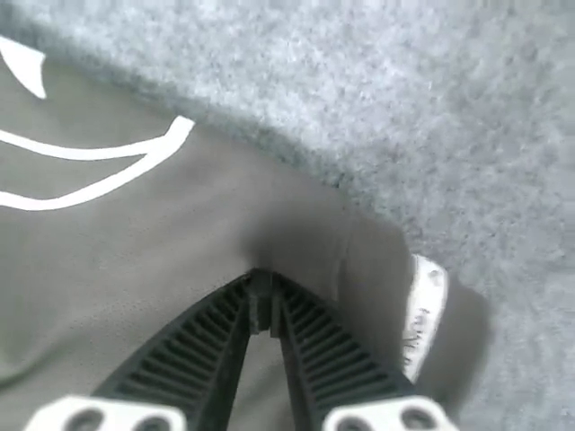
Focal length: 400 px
What distance separates the white label located at [422, 314] from the camera? (in m) Format: JSON
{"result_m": 0.14}
Assess if the surface at [51, 343] is at a larger distance from the camera than the surface at [313, 21]. Format: JSON
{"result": true}
Give me the range from the camera to the surface at [264, 259]. (in m) Format: JSON
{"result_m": 0.13}
